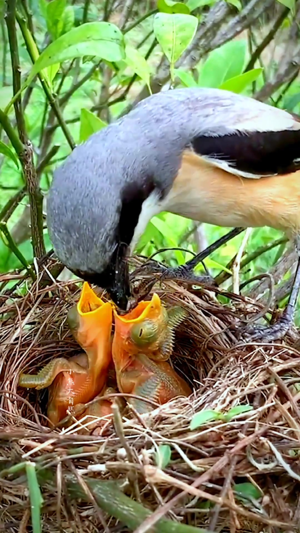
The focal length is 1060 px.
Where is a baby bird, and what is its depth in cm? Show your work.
Pixel: (81, 366)
Endpoints: (54, 425), (102, 300)
Size in the image = sqrt((102 - 54)**2 + (425 - 300)**2) = 134 px
Physical size ~ 6.7 cm
Depth = focal length * physical size / size in the image = 1060 * 6.7 / 134 = 53.0 cm
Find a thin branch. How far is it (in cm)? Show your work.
Pixel: (44, 83)
Endpoints: (9, 0), (72, 149)
Size in the image = sqrt((72 - 9)**2 + (149 - 0)**2) = 162 px
Physical size ~ 7.6 cm
Depth = focal length * physical size / size in the image = 1060 * 7.6 / 162 = 49.7 cm
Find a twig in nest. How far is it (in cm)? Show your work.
Pixel: (124, 444)
Endpoints: (114, 401), (139, 500)
Size in the image = sqrt((139 - 114)**2 + (500 - 401)**2) = 102 px
Physical size ~ 3.6 cm
Depth = focal length * physical size / size in the image = 1060 * 3.6 / 102 = 37.4 cm
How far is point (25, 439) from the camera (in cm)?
42.6
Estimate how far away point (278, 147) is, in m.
0.543
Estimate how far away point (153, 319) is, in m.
0.517
